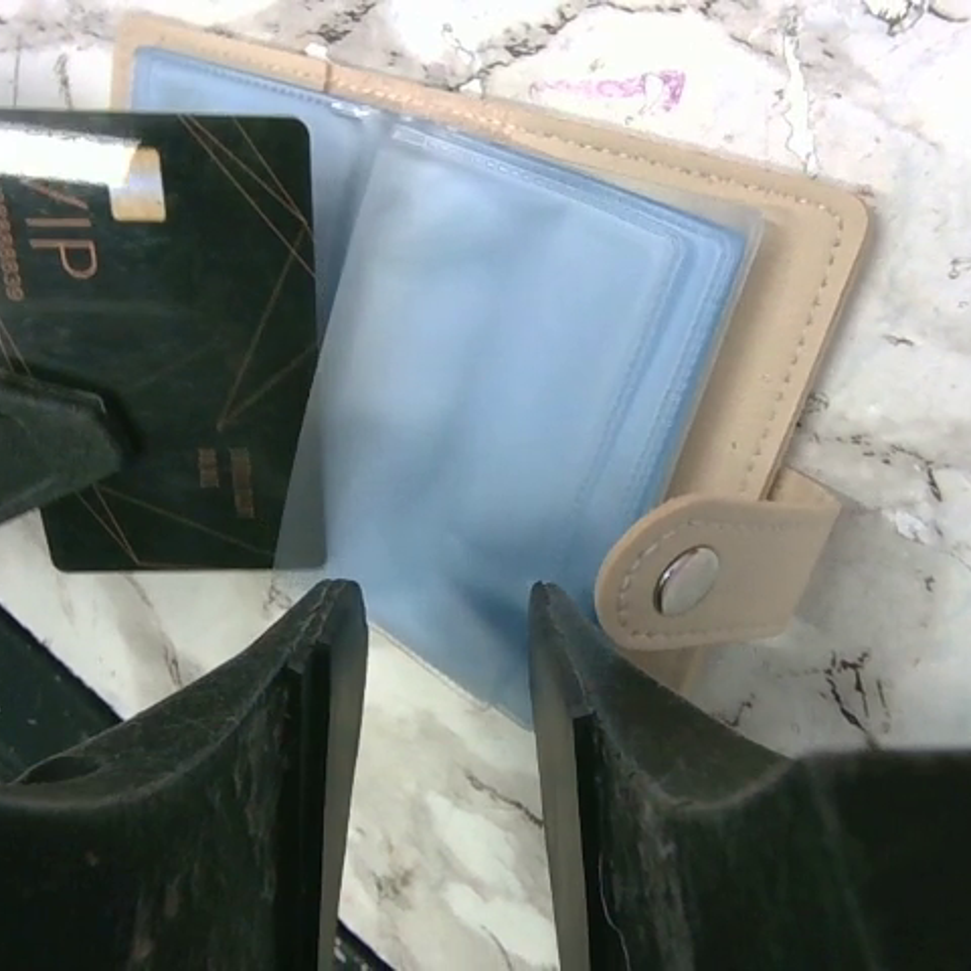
> If the black credit card near (158, 334) slid a bit rightward in the camera's view, would the room between it and the gripper become smaller or larger?
smaller
> To centre the black credit card near (158, 334) in the frame, would a left or right pan of the camera help?
left
